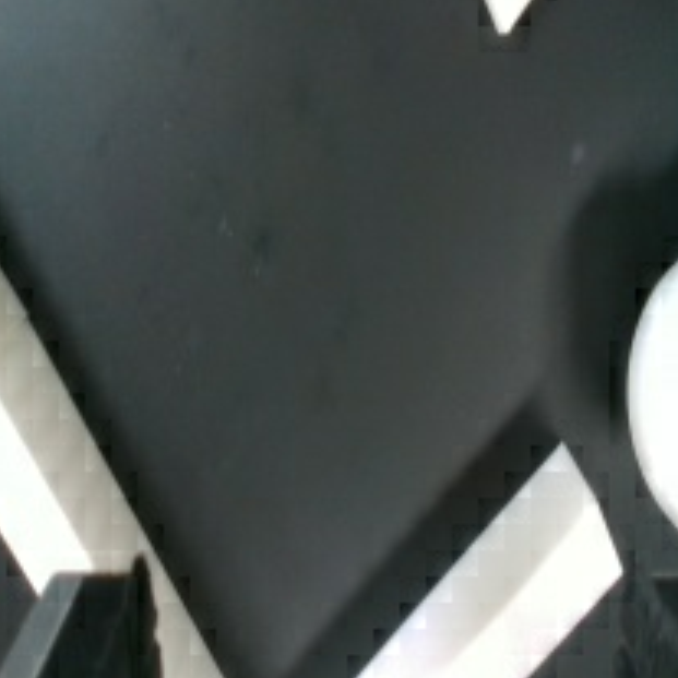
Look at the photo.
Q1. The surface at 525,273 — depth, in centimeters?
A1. ~20.0 centimeters

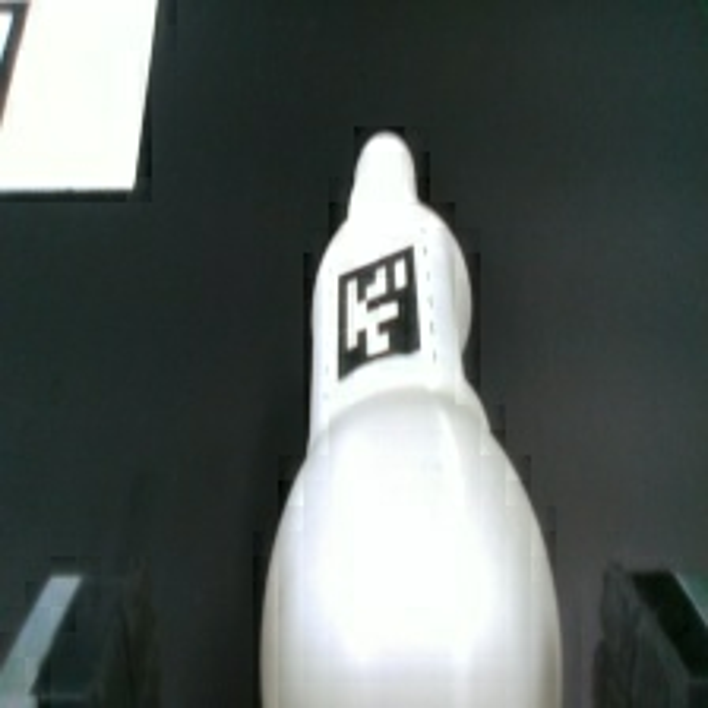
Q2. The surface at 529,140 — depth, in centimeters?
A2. ~19.9 centimeters

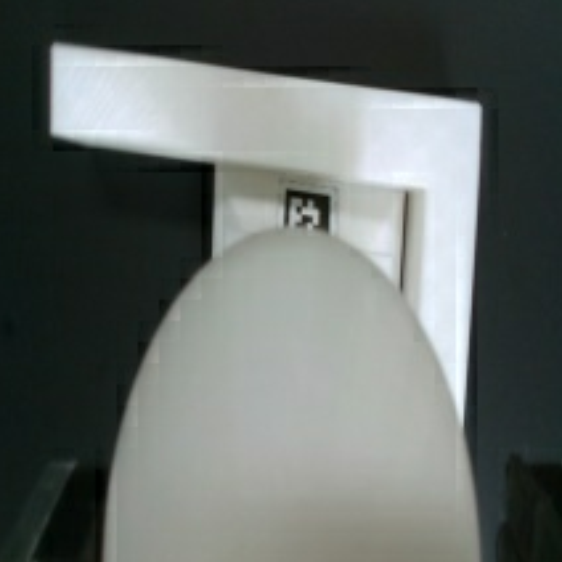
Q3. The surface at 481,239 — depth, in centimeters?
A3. ~19.1 centimeters

